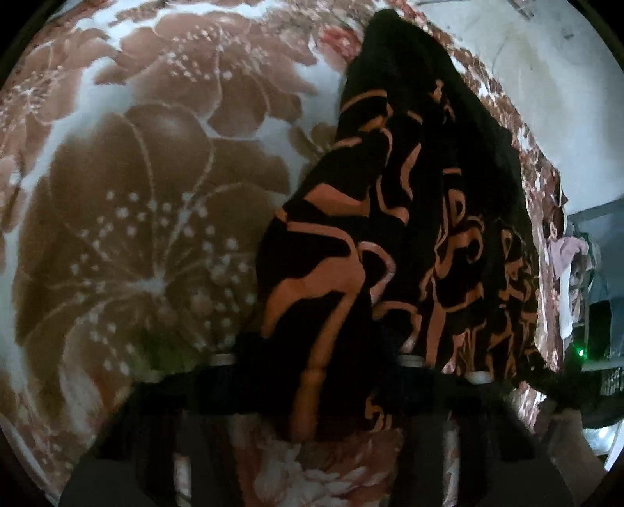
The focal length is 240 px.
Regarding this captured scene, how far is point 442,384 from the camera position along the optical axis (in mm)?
62

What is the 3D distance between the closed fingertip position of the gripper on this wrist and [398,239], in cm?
6.8

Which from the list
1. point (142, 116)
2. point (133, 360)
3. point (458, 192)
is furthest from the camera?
point (458, 192)

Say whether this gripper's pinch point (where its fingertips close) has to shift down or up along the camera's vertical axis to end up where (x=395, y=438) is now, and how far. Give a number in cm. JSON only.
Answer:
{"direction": "down", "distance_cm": 11.0}

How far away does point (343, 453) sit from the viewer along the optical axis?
0.12 metres

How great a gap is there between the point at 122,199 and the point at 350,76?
8.94 inches

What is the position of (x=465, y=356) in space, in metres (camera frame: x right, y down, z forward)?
(0.158, 0.105, 0.201)

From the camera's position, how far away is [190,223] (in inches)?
4.21

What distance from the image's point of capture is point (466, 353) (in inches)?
8.07

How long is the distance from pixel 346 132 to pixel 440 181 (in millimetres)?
101

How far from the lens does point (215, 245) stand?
0.366ft

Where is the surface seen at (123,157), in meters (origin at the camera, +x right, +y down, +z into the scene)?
(-0.106, -0.054, 0.091)

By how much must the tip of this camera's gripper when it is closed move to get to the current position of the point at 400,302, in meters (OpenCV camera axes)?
(0.053, -0.006, 0.009)

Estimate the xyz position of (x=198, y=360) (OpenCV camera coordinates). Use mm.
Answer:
(-55, 49, 96)

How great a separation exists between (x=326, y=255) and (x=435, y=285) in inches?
5.58

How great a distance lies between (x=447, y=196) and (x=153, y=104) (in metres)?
0.27

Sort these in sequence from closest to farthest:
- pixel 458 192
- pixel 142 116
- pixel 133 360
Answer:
pixel 133 360
pixel 142 116
pixel 458 192

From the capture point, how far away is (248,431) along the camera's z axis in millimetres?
98

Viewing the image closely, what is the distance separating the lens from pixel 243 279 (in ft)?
0.38

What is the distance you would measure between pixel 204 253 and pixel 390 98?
0.653ft

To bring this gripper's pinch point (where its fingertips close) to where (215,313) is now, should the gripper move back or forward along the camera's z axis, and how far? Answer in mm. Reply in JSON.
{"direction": "back", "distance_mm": 24}

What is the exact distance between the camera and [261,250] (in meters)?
0.12

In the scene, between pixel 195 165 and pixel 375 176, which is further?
pixel 375 176

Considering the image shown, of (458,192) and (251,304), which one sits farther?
(458,192)

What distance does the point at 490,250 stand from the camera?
10.01 inches

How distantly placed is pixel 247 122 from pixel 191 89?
5.3cm
